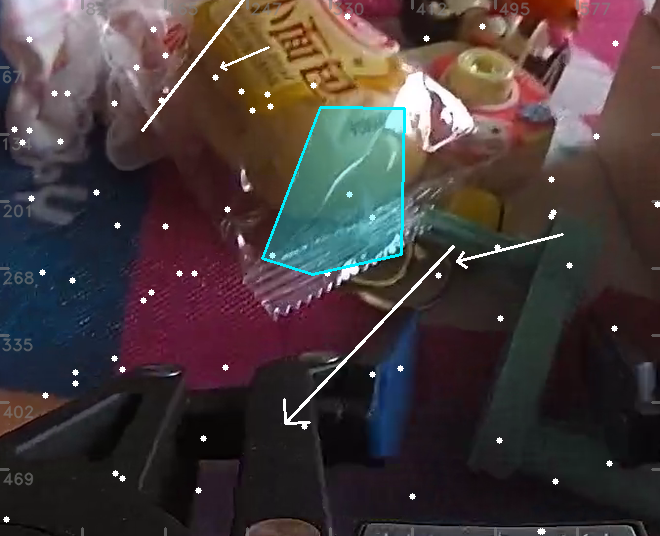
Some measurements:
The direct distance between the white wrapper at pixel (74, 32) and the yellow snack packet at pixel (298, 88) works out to 7.1 cm.
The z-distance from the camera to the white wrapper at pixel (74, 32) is 18.3 cm.
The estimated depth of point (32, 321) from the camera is 17.1 cm.
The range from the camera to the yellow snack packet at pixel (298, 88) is 16.0 cm.
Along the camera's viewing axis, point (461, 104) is 20.9 cm out.
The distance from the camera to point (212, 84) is 16.9 cm.
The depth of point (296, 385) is 9.7 cm.
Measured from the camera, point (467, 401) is 16.8 cm away.
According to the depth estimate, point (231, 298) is 18.3 cm from the camera.
